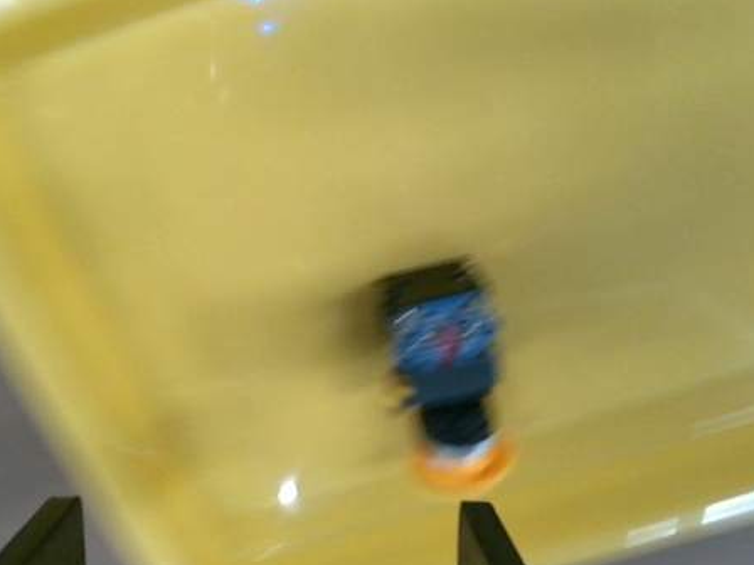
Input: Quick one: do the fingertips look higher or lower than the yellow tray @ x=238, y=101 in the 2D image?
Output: lower
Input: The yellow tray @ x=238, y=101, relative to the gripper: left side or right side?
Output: left
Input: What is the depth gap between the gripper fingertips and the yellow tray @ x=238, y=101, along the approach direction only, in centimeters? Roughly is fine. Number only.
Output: 6
